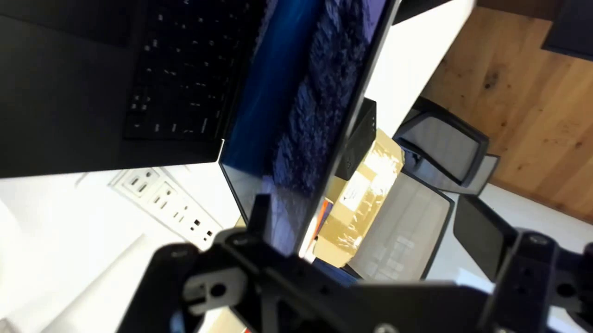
Q1. How distant is the laptop at (70, 102) from the point at (357, 153)?
Options: 9.1 inches | 17.6 inches
A1. 17.6 inches

Q2. When you look at this photo, can you tell me which of the two, the point at (482, 215) or the laptop at (70, 102), is positioned farther away from the camera that took it?
Options: the point at (482, 215) | the laptop at (70, 102)
A2. the laptop at (70, 102)

Q3. What is the depth value of the point at (65, 284)?
Options: 20.4 inches | 11.8 inches
A3. 11.8 inches

Q4. how far between the point at (65, 199) and the point at (517, 36)
Options: 283.2 inches | 172.0 inches | 63.5 inches | 104.5 inches
A4. 63.5 inches

